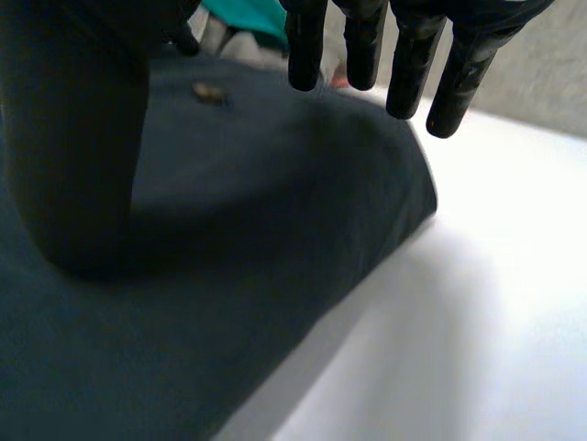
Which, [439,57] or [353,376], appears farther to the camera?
[439,57]

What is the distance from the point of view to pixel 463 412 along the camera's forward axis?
0.134 meters

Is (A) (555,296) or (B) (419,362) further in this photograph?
(A) (555,296)

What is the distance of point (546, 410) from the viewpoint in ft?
0.451

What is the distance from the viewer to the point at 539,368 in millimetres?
153

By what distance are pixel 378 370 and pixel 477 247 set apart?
0.399ft

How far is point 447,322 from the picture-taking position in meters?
0.171

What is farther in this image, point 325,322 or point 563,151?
point 563,151

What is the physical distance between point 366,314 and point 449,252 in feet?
0.267

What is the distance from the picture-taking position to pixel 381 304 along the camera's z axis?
0.177 m

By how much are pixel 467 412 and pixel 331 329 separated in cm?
6.0

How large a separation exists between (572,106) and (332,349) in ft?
1.687

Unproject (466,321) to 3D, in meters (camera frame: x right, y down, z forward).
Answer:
(0.085, 0.050, 0.173)

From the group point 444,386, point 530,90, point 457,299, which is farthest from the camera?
point 530,90

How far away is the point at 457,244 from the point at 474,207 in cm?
6.1

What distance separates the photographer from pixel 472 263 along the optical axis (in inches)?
8.36

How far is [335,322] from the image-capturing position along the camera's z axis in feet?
0.546

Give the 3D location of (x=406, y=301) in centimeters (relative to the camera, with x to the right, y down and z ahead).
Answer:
(5.8, 4.2, 18.1)

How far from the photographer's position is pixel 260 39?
1.803 feet

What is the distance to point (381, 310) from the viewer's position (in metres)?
0.174

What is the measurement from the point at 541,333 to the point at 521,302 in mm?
20

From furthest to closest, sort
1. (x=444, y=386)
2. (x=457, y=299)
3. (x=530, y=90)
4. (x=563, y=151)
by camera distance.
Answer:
(x=530, y=90)
(x=563, y=151)
(x=457, y=299)
(x=444, y=386)

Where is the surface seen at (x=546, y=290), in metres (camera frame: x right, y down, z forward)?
(0.140, 0.040, 0.196)
